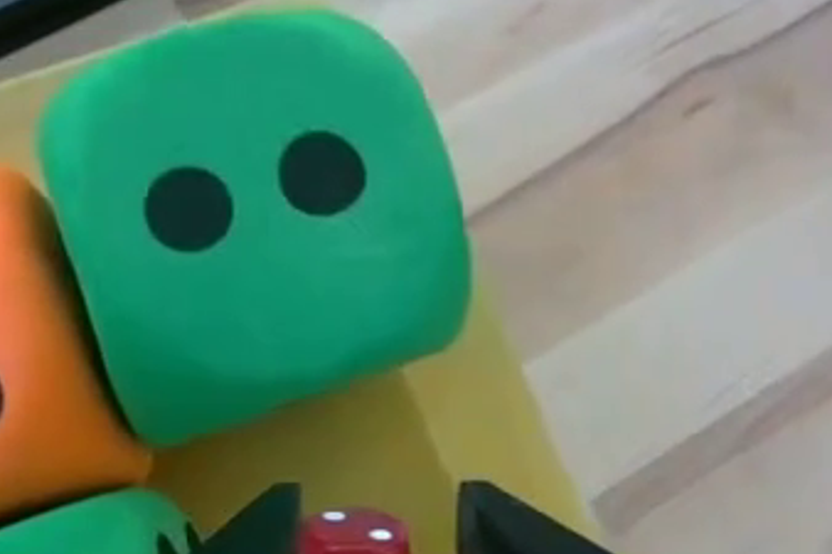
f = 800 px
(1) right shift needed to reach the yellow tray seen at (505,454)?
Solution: yes
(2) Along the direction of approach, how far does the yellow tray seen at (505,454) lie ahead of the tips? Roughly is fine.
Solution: 0.12 m
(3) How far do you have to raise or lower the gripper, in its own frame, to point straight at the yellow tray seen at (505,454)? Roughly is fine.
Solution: down: 0.05 m
